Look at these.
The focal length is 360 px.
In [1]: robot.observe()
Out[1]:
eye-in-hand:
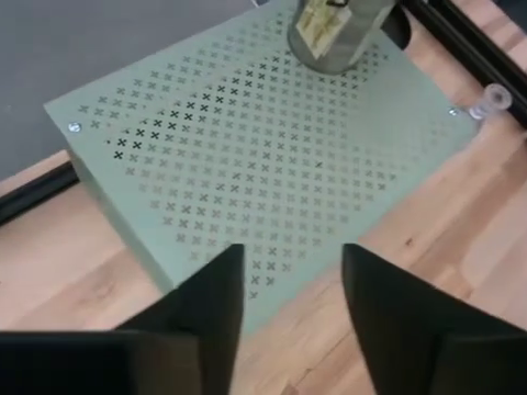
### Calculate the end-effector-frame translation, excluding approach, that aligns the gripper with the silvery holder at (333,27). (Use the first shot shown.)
4.4 centimeters to the right and 8.9 centimeters up

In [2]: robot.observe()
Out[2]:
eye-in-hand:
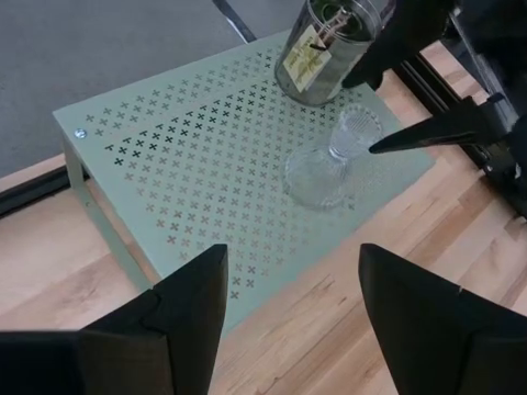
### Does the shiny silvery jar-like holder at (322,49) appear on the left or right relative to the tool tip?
right

